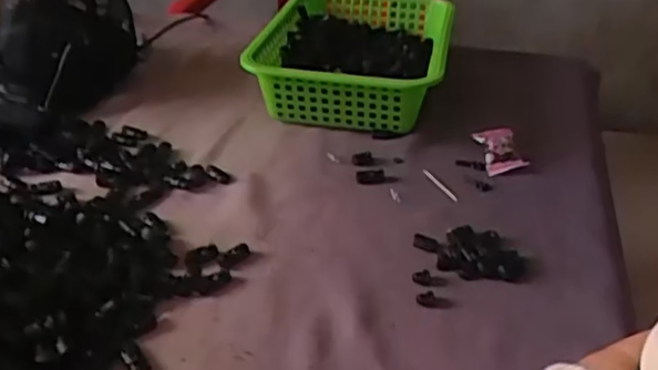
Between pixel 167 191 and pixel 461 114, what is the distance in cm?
38.9

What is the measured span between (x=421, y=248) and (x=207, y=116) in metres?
0.31

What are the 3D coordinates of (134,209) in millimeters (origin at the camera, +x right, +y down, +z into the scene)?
(-177, 23, 620)

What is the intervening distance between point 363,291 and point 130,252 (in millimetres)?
191

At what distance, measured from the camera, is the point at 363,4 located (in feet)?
3.10

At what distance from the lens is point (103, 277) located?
518 mm

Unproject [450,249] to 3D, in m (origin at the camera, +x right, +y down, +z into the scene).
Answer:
(0.104, 0.055, 0.574)

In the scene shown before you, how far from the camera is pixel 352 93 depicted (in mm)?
711

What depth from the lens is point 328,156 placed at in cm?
70.8

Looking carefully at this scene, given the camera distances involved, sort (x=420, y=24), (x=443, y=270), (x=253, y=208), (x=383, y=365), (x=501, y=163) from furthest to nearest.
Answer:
(x=420, y=24) → (x=501, y=163) → (x=253, y=208) → (x=443, y=270) → (x=383, y=365)

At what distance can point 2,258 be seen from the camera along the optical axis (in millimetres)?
490

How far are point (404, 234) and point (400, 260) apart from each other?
0.114 ft

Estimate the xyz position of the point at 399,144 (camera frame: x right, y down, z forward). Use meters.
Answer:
(0.076, -0.044, 0.724)

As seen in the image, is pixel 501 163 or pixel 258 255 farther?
pixel 501 163

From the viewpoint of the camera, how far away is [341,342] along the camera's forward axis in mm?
491

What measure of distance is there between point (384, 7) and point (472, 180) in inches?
14.77

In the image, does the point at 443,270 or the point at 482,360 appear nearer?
the point at 482,360

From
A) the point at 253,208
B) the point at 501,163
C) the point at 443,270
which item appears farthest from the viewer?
the point at 501,163

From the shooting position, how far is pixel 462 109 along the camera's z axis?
0.85 m

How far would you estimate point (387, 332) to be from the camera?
0.50 m

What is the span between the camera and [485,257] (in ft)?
1.84

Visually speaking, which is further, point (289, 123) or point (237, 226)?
point (289, 123)

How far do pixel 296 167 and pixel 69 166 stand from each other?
224mm
